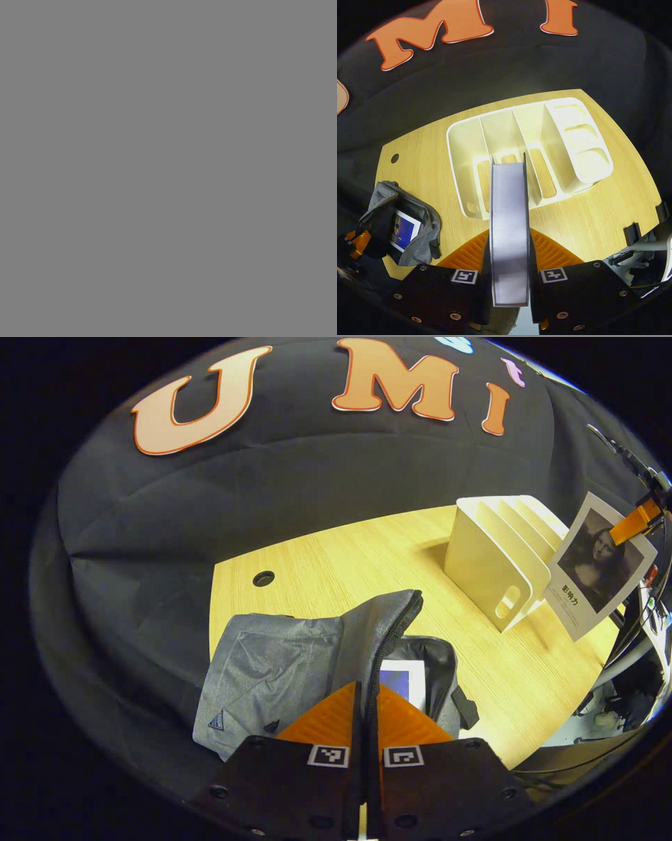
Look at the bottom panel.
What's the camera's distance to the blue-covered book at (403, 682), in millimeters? Around 305 mm.
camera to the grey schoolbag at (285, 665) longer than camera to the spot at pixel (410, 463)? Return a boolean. false
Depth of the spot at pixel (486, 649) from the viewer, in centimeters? Somewhere near 34.8 cm.
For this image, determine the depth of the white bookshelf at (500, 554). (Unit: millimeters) About 312 mm.
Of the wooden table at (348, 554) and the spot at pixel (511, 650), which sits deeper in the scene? It's the wooden table at (348, 554).
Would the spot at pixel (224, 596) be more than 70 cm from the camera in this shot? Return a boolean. false
